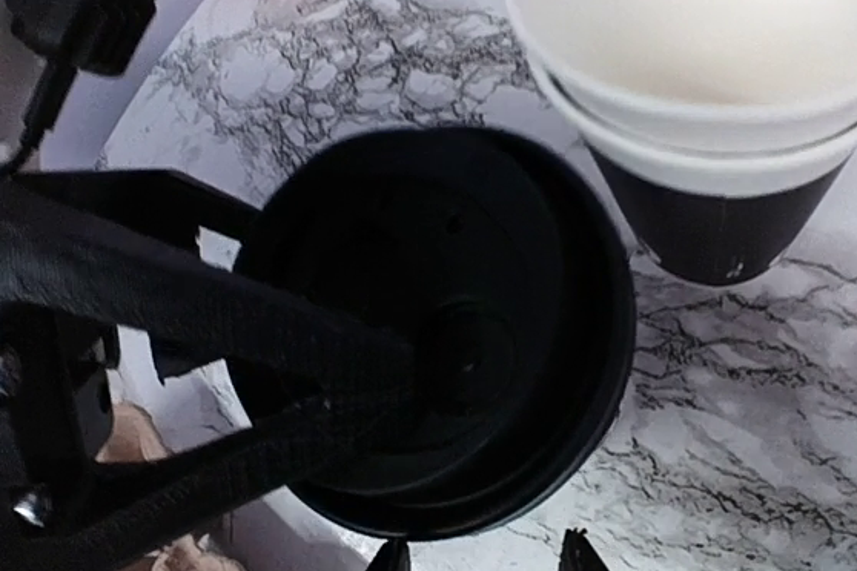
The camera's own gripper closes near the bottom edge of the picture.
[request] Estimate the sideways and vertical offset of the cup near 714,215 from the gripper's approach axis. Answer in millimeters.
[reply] 54 millimeters right and 54 millimeters up
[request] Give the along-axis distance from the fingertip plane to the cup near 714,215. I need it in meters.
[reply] 0.050 meters
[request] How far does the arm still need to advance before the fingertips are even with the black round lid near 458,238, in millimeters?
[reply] 27 millimeters
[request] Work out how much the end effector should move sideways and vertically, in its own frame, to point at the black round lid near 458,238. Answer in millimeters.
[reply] 5 millimeters left and 56 millimeters up
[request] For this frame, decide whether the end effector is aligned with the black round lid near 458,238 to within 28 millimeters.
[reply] no
